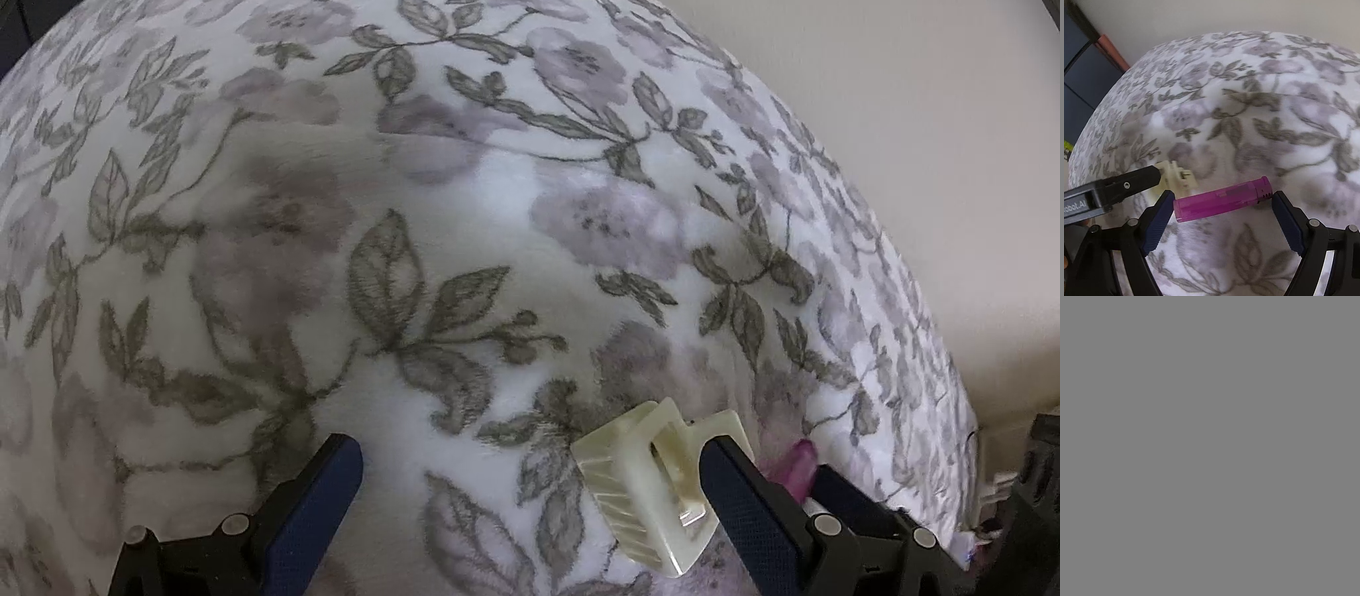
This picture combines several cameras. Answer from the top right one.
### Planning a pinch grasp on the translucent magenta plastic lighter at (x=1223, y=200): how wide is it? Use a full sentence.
The physical width of the translucent magenta plastic lighter at (x=1223, y=200) comes out to 1.9 cm.

